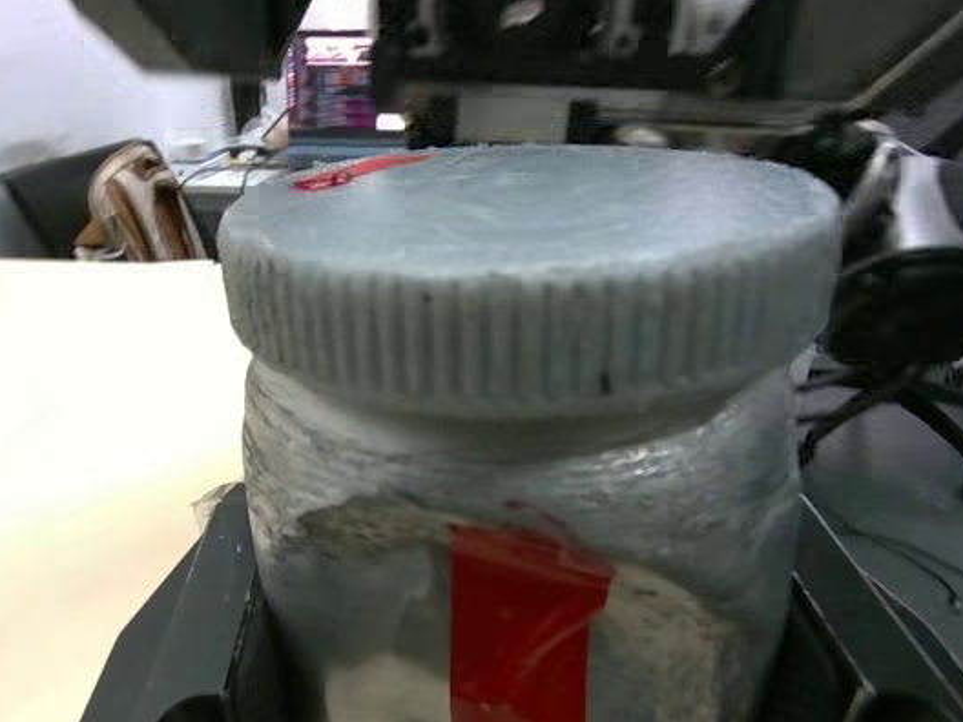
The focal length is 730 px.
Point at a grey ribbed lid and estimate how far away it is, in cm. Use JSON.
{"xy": [673, 305], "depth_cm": 5.1}
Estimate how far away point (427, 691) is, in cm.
6.1
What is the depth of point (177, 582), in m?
0.069
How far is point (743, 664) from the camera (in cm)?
6.1
